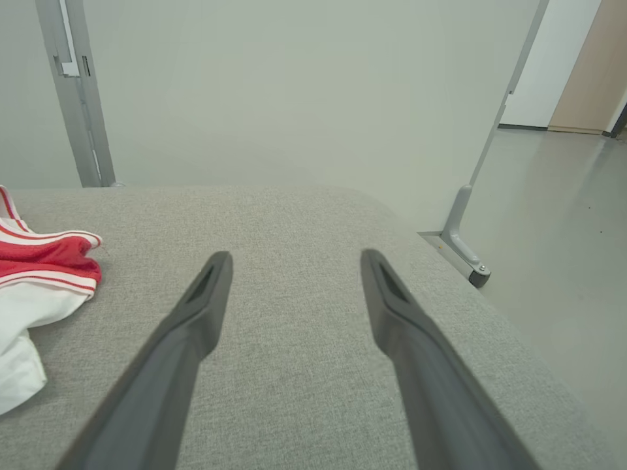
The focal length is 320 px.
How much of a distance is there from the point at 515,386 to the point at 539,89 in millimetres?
3929

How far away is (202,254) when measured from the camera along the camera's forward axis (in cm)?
30.9

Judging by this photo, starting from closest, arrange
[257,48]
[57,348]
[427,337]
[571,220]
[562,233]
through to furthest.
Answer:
1. [427,337]
2. [57,348]
3. [257,48]
4. [562,233]
5. [571,220]

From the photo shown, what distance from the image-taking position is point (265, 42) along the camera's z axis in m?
0.643

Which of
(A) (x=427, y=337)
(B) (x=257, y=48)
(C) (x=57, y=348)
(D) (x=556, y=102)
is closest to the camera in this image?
(A) (x=427, y=337)

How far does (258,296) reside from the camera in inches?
10.82

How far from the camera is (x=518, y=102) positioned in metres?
3.224

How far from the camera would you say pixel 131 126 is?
0.650 meters

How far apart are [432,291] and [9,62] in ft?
2.607

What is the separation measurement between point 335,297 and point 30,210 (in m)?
0.354

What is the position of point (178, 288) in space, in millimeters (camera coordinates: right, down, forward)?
(-115, 46, 264)

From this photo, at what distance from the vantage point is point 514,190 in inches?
74.56

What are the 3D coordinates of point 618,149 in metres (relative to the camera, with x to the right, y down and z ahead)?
(2.844, -0.798, 3.128)

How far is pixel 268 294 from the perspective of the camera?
0.280 m

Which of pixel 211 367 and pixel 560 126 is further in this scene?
pixel 560 126

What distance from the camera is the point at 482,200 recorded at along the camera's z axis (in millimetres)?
1689

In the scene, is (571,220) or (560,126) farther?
(560,126)

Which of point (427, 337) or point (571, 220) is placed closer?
point (427, 337)

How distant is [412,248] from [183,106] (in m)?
0.557

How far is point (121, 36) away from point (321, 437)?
721mm

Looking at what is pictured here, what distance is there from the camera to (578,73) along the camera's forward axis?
3.207 m

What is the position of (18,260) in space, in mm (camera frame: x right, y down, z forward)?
(-232, 20, 227)

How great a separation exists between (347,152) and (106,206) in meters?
0.599
